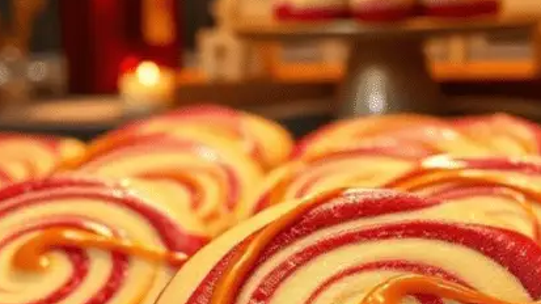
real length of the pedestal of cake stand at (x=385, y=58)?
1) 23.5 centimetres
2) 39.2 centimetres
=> 1)
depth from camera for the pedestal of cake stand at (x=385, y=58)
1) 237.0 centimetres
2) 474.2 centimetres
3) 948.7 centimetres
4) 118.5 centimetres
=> 4)
